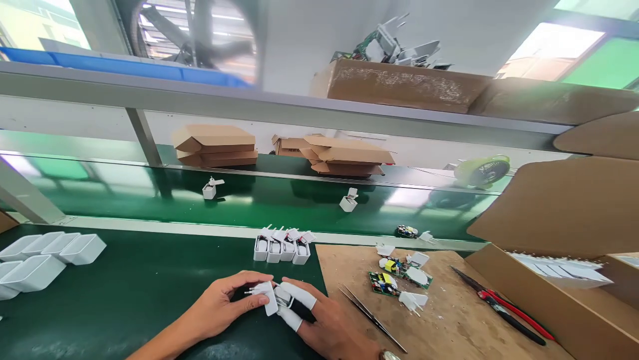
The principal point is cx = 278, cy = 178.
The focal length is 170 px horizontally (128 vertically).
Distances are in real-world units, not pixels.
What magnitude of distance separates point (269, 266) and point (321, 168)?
2.064 feet

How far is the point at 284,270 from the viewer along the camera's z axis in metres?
0.424

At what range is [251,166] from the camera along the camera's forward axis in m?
0.995

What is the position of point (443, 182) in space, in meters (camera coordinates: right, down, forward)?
(1.082, 0.035, 1.088)

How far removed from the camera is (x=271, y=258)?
0.398 meters

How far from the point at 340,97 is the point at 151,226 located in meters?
0.576

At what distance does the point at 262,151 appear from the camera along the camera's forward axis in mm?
2264

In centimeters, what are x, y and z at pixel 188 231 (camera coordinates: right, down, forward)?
(-23.4, 18.5, 43.4)

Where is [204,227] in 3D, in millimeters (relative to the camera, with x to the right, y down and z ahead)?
(-204, 182, 462)

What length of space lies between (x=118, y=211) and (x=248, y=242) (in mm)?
468

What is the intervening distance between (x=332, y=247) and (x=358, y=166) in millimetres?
571

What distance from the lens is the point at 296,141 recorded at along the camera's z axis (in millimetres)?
1776

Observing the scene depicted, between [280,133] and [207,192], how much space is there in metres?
1.570

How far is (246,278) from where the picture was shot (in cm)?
28.0

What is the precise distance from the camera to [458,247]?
0.523m

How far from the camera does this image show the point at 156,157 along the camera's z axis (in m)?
0.792

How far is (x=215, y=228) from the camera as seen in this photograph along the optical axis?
45.3cm

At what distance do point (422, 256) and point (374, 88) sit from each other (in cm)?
51.9
